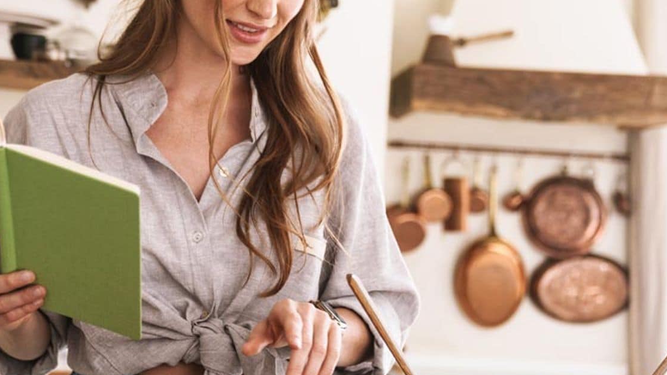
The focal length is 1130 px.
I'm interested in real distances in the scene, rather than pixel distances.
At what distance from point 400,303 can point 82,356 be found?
0.45 meters

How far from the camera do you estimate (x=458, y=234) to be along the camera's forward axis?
3.53 m

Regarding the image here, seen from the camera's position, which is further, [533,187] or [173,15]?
[533,187]

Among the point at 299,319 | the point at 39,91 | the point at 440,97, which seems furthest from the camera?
the point at 440,97

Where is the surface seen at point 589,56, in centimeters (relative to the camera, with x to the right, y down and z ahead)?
(76, -39, 342)

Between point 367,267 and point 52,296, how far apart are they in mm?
504

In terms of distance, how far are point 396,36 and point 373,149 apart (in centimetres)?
50

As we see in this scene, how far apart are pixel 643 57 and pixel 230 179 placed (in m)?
2.30

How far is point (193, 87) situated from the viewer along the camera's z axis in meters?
1.62

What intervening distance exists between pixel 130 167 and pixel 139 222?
0.43m

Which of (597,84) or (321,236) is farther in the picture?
(597,84)

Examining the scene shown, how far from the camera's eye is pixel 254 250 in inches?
59.7

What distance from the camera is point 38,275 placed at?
1.26 metres

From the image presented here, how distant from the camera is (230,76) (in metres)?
1.54

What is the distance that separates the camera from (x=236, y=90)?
5.47ft

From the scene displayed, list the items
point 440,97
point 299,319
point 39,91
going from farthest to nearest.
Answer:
point 440,97 > point 39,91 > point 299,319

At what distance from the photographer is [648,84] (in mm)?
3340

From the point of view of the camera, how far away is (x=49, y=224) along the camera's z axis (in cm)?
120

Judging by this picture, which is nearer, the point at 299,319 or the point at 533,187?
the point at 299,319

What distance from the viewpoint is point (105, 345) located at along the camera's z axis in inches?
56.7

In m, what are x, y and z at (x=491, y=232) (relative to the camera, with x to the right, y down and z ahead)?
(0.49, 0.14, 3.53)

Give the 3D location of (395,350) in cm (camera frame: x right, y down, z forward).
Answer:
(7, 20, 136)

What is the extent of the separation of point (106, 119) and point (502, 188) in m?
2.21
